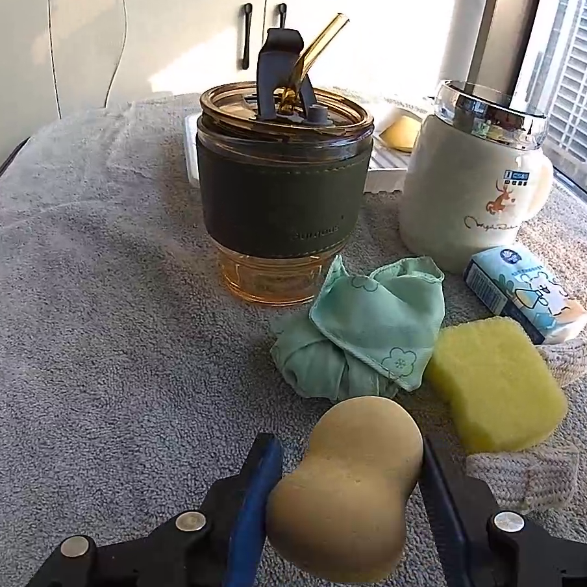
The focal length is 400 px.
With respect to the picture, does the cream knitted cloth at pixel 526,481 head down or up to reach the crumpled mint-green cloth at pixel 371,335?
Up.
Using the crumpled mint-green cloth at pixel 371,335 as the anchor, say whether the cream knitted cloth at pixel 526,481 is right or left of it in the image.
Right.
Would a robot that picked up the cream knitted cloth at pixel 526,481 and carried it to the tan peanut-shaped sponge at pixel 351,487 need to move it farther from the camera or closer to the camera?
Closer.
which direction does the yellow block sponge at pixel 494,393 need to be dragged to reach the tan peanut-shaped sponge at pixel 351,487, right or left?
Left.
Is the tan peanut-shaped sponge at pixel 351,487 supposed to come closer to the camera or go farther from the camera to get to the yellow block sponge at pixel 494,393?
Farther.
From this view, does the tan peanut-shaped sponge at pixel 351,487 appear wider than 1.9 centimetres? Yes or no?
Yes.
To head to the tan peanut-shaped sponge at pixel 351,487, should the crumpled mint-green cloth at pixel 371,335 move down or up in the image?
Down.
